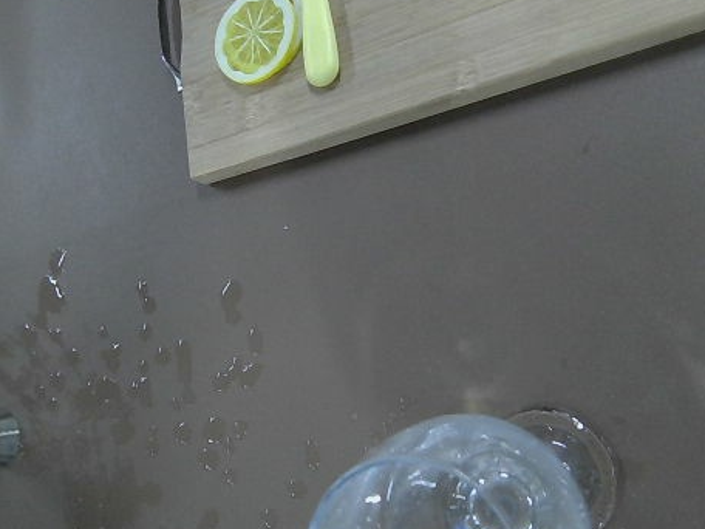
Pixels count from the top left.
Is it more than 80 centimetres from the camera to pixel (2, 314)?
no
Is it more than 80 centimetres from the camera to pixel (540, 376)?
no
Is it more than 57 centimetres from the camera to pixel (501, 277)?
no
Is it more than 20 centimetres from the camera to pixel (294, 310)?
yes
Is it more than 30 centimetres from the camera to pixel (16, 3)?
yes
Is it more than 50 centimetres from the camera to pixel (438, 23)?
no
What is the distance between the camera and pixel (378, 294), in cm? Say it as you would aloud.
forty-one centimetres
Between pixel (501, 277) and pixel (2, 314), what's the distance, in cm? Say it as you would aloud.
thirty-nine centimetres
